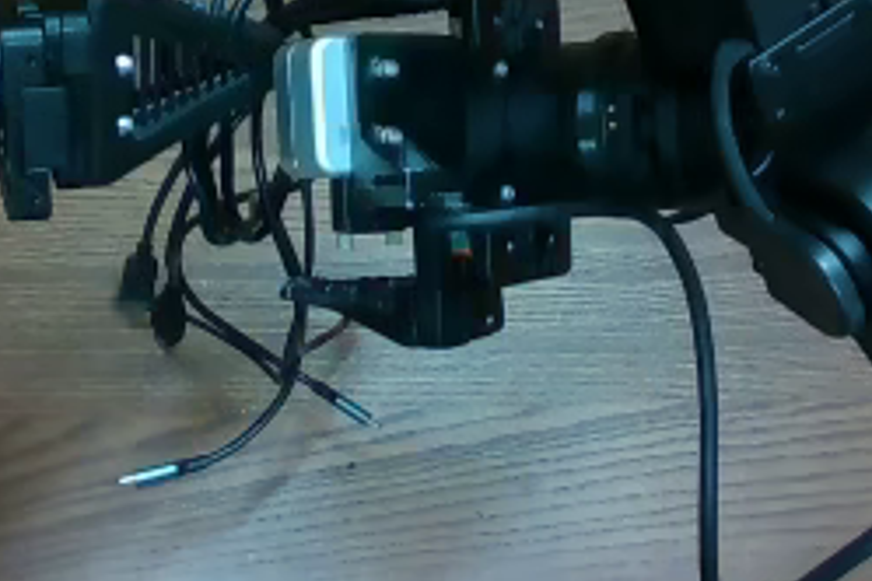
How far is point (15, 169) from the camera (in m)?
0.480
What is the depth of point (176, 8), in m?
0.515
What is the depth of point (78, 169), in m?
0.515
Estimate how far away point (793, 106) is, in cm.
44.3
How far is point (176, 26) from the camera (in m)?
0.516
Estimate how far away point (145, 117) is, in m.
0.530
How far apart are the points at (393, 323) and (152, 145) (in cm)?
10.1
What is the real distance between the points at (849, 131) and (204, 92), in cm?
20.8
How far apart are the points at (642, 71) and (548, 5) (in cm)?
7.7
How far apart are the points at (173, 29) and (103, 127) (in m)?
0.039
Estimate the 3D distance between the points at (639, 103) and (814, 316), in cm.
9.7
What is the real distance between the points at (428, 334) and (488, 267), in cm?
3.1
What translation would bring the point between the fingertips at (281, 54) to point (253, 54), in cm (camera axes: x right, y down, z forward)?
-0.9, 0.1, -0.9
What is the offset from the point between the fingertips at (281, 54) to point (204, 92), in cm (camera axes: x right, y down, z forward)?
-2.5, 1.4, -1.2
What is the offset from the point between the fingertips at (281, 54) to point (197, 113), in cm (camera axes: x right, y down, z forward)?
-2.8, 2.1, -1.0
